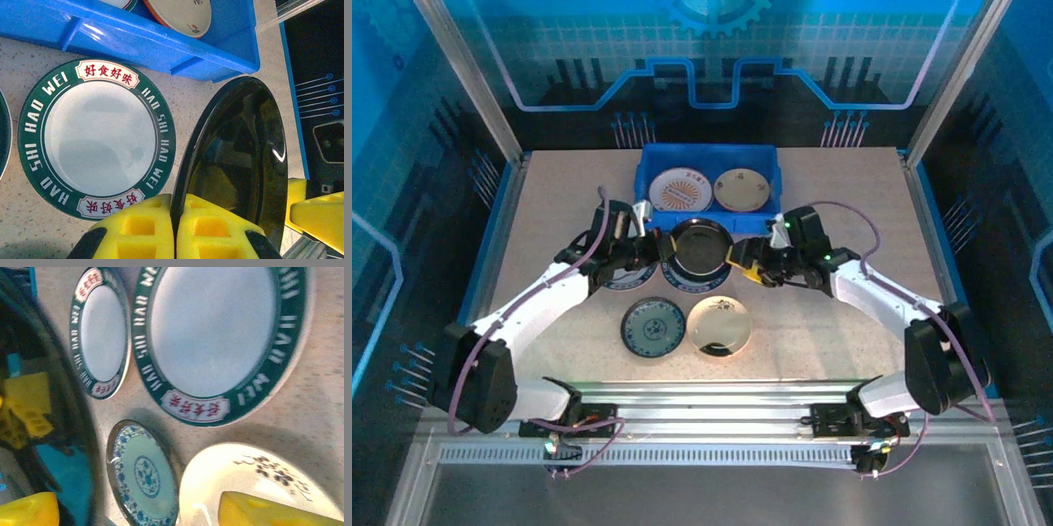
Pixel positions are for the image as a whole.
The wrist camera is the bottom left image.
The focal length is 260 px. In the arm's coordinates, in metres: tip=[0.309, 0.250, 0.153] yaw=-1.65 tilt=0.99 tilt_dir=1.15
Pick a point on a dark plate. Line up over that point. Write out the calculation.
Dark plate: pixel (20, 412)
Spot straight below the gripper: (312, 438)
Error right in the picture ≈ -0.095 m
Error up in the picture ≈ 0.022 m
Picture right, in the arm's axes = (cos(yaw), sin(yaw)) = (cos(-1.65), sin(-1.65)) = (-0.079, -0.997)
Picture up, in the arm's axes = (-sin(yaw), cos(yaw)) = (0.997, -0.079)
Move = error right × picture right + error up × picture up = -0.095 × (-0.079, -0.997) + 0.022 × (0.997, -0.079) = (0.029, 0.093) m
Target = tip + move = (0.309, 0.250) + (0.029, 0.093) = (0.338, 0.343) m
Distance to move = √(0.029² + 0.093²) = 0.097 m
Already lined up (within 0.02 m)? 0.097 ≥ 0.02, so no
